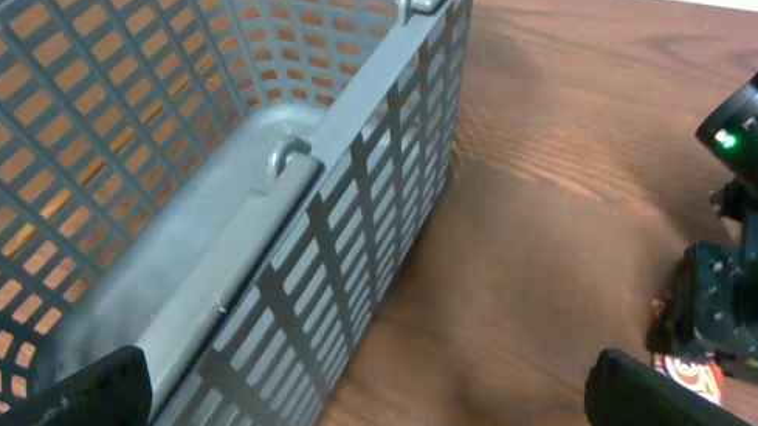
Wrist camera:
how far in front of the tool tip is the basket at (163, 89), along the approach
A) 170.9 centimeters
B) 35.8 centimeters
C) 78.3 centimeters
B
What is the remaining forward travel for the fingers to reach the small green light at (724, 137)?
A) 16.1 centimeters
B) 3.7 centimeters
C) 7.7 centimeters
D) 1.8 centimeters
A
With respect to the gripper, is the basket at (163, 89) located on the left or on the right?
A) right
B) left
B
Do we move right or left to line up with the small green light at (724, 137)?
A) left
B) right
B
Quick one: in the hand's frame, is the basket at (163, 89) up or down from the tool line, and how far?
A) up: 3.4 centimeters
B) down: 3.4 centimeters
B
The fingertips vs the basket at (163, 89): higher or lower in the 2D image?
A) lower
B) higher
A
